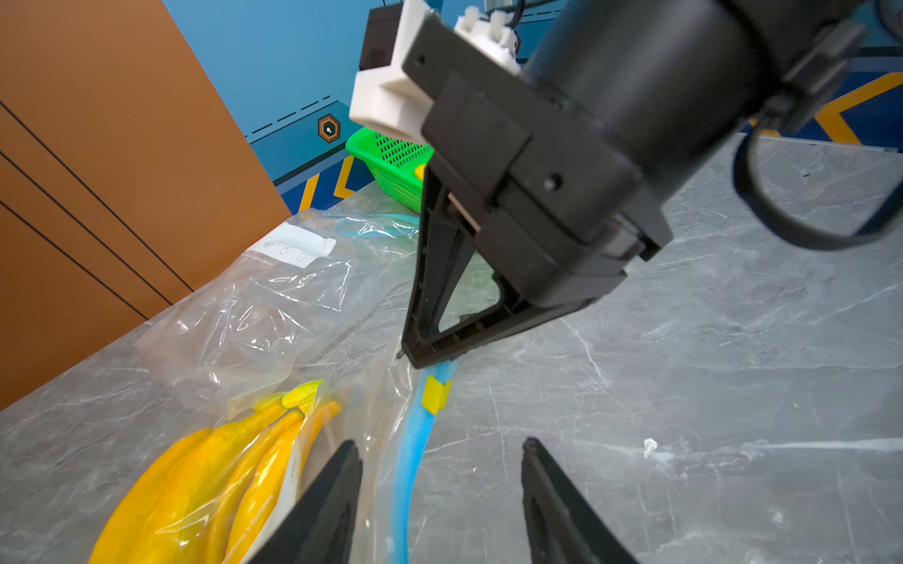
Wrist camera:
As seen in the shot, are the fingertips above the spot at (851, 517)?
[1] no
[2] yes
2
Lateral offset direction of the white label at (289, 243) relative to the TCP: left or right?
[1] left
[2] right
1
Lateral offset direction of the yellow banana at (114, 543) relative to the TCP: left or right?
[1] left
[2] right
1
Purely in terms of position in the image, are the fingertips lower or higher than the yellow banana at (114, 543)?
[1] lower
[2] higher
2
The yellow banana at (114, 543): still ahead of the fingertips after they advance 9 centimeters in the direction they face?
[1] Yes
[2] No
2
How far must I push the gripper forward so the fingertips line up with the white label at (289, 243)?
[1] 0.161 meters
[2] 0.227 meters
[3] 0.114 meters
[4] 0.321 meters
4
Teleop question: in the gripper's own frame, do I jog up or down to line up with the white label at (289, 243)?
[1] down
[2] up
1
